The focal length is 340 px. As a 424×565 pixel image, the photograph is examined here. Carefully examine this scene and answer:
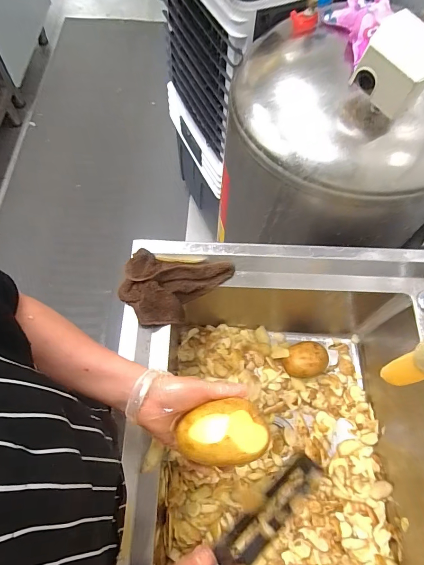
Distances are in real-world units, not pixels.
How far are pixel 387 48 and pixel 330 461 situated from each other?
2.248ft

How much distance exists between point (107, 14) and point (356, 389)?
261.4 centimetres

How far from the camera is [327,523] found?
23.39 inches

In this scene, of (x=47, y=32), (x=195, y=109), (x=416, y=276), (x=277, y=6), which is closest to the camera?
(x=416, y=276)

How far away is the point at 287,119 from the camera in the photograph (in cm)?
70.4

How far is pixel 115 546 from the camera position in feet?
1.079

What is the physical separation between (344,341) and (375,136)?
16.80 inches

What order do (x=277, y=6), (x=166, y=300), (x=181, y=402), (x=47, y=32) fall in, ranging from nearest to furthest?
(x=181, y=402) → (x=166, y=300) → (x=277, y=6) → (x=47, y=32)

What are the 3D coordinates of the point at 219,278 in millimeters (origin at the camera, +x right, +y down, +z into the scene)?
(11, 0, 600)

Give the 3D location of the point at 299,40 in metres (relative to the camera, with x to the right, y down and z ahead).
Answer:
(0.153, -0.422, 0.681)

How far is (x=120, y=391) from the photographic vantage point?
35.6cm

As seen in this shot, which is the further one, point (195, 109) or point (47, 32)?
point (47, 32)

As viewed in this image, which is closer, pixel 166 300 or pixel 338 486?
pixel 166 300

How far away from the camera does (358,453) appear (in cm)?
65.9

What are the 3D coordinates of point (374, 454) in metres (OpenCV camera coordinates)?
(0.334, 0.360, 0.664)

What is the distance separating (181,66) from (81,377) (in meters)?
1.092

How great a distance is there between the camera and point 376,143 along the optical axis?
60.8 cm

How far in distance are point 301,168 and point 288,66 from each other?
22.2 centimetres

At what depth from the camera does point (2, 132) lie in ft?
6.189

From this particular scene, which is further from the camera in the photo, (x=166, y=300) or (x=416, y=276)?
(x=416, y=276)

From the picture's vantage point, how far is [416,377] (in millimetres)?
280

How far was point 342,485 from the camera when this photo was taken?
2.106 feet

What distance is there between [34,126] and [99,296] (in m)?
1.108
